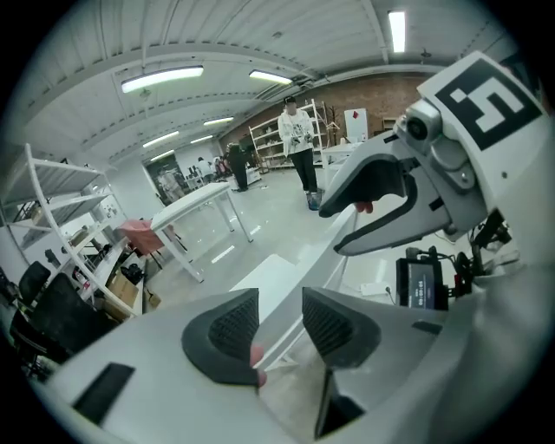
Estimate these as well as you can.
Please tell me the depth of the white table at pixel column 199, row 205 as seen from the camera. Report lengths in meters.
1.09 meters
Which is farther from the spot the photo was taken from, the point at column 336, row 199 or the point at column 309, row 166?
the point at column 309, row 166
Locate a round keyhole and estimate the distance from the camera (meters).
I'd need a view that shows the round keyhole, and this one doesn't.
